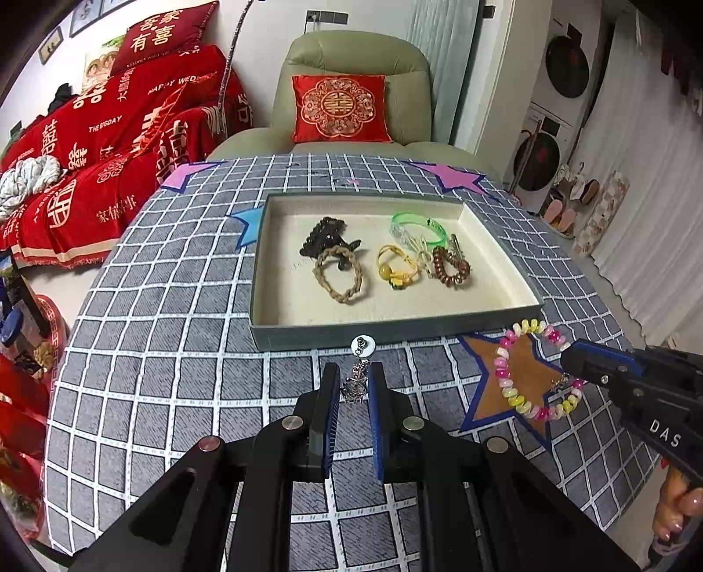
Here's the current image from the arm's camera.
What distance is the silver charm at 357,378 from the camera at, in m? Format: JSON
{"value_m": 0.129}
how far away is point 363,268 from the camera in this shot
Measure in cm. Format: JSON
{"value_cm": 29.1}
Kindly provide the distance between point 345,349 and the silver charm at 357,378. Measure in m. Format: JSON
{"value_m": 0.097}
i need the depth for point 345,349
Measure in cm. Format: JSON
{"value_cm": 22.6}
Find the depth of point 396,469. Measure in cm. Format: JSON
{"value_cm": 6.0}
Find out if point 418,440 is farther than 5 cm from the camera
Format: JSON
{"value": true}
